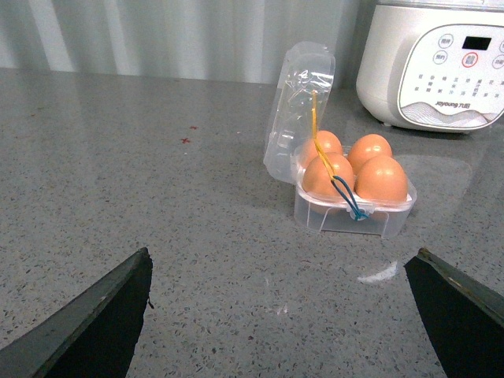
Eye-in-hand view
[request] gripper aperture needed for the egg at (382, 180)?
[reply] 3.9 centimeters.
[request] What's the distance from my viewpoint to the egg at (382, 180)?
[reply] 24.8 centimeters.
